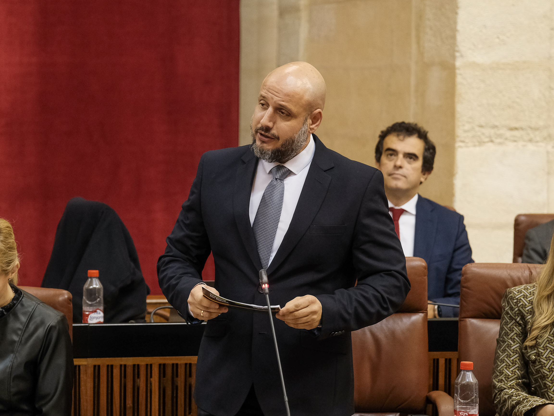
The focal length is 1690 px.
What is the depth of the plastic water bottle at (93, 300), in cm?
723.4
